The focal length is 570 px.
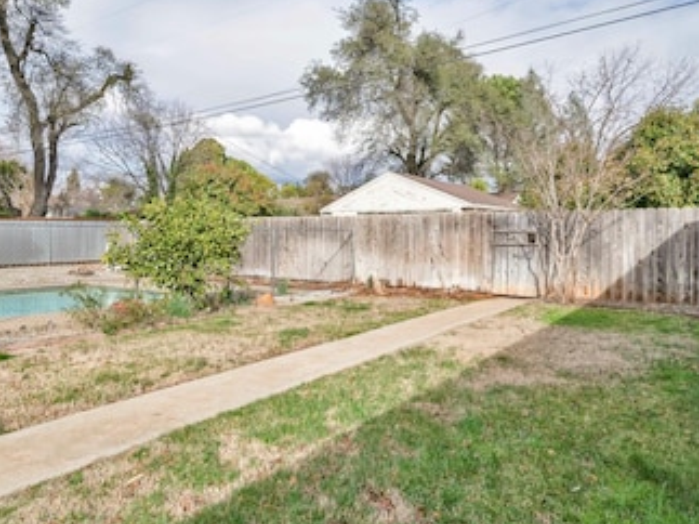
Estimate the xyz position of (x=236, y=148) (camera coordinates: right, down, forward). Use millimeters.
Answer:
(-6208, -6399, 32068)

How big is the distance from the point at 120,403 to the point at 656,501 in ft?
11.7

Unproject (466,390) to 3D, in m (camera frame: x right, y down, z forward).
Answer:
(0.93, 1.00, 4.47)

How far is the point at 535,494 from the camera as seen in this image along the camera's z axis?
2744 millimetres

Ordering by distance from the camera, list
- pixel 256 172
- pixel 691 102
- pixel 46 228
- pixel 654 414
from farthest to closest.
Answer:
pixel 256 172, pixel 46 228, pixel 691 102, pixel 654 414

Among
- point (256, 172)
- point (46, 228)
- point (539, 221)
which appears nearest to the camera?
point (539, 221)

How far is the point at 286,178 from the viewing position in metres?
34.6

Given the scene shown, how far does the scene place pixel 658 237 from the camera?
916 centimetres

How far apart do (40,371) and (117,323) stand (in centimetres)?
222

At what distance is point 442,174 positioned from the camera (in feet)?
92.9

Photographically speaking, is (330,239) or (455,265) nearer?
(455,265)

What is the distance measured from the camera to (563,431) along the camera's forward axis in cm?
353

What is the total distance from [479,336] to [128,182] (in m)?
23.0

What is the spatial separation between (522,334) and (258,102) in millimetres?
17175

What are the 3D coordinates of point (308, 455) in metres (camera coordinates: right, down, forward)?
(-0.22, 1.09, 3.29)

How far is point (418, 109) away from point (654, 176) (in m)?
13.7

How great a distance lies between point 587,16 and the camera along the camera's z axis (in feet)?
39.9

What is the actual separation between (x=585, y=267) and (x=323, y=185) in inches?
900

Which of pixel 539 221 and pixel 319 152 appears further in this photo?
pixel 319 152

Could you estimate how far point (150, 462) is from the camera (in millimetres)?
3248

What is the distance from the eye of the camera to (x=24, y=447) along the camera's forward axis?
11.5 feet

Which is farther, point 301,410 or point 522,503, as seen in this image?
point 301,410

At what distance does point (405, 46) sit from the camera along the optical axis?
79.1 ft
